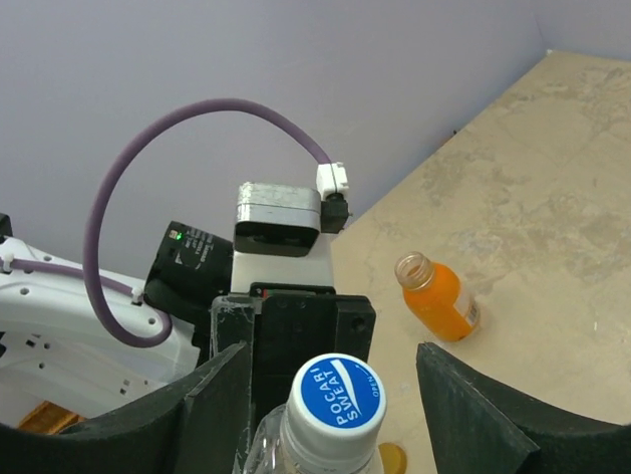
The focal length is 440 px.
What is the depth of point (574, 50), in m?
0.701
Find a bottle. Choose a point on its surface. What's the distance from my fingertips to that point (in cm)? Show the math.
Where the fingertips would meet: pixel (332, 352), depth ≈ 14.6 cm
Bottle: pixel (439, 300), depth ≈ 46.0 cm
Forward = object depth − fingertip depth = 46.0 − 14.6 = 31.4 cm
Right of the fingertips ≈ 10.8 cm
Down from the fingertips ≈ 2.3 cm
Straight-line distance = √(forward² + right² + down²) = √(31.4² + 10.8² + 2.3²) = 33.3 cm
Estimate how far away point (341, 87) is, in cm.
69.2
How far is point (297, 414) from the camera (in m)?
0.124
